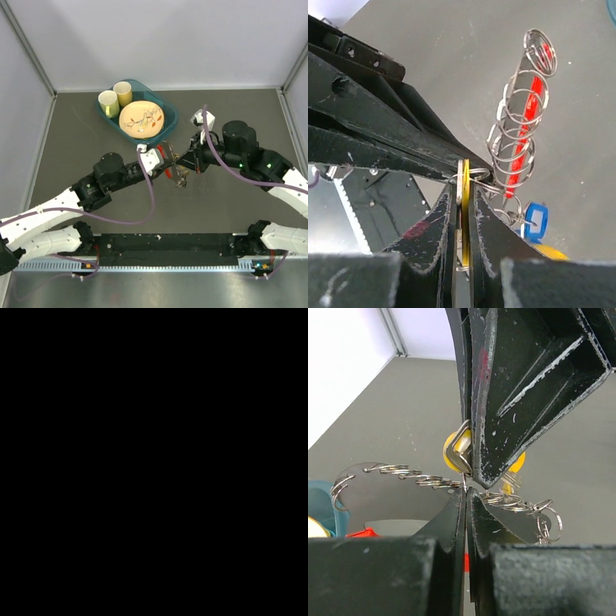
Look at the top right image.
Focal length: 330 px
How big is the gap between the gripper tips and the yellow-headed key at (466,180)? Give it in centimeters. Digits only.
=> 1.9
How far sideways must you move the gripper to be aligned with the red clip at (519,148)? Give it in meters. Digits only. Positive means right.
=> 0.025
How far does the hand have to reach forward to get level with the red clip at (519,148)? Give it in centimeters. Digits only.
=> 1.9
